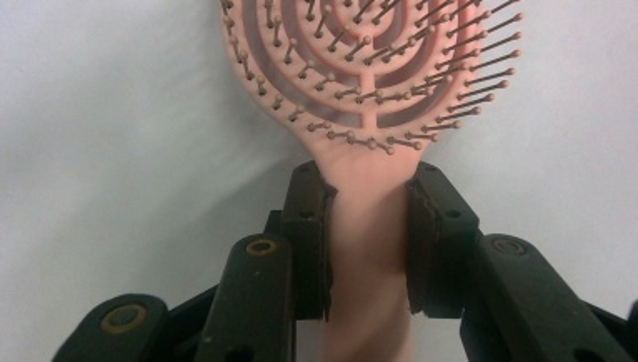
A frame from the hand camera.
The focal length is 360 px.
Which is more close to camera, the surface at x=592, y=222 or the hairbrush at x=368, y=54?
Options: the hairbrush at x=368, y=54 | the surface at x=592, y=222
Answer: the hairbrush at x=368, y=54
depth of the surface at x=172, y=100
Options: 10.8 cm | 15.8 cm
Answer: 10.8 cm
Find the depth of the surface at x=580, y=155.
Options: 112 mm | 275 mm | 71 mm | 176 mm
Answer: 112 mm
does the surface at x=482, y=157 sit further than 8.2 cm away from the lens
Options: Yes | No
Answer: Yes
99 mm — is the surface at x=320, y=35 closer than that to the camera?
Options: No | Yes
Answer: Yes
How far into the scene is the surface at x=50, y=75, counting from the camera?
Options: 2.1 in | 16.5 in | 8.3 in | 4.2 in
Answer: 4.2 in
